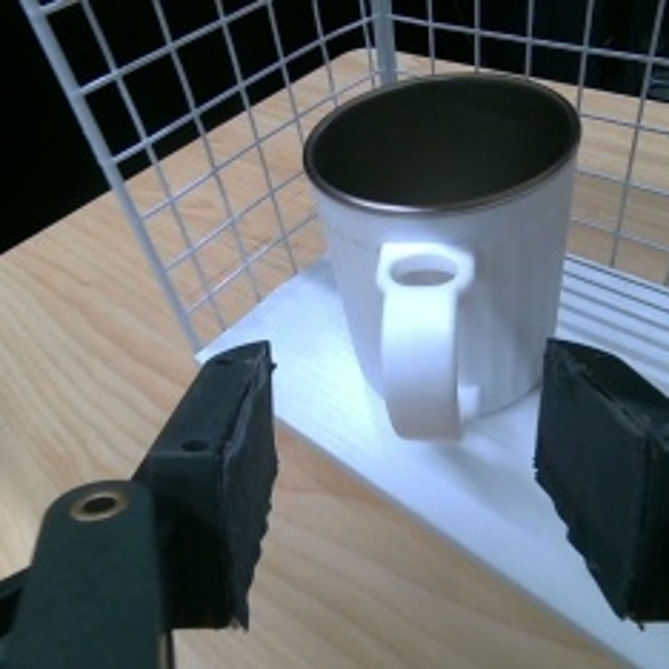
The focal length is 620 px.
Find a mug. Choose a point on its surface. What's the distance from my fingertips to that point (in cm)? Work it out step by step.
Where the fingertips would meet: at (405, 378), depth ≈ 11.2 cm
Mug: at (438, 161), depth ≈ 24.3 cm
Forward = object depth - fingertip depth = 24.3 - 11.2 = 13.1 cm
Right of the fingertips ≈ 2.3 cm
Down from the fingertips ≈ -7.7 cm
Total distance = sqrt(forward^2 + right^2 + down^2) = sqrt(13.1^2 + 2.3^2 + (-7.7)^2) = 15.4 cm
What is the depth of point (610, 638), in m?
0.18
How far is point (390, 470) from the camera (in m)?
0.23
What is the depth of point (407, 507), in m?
0.22
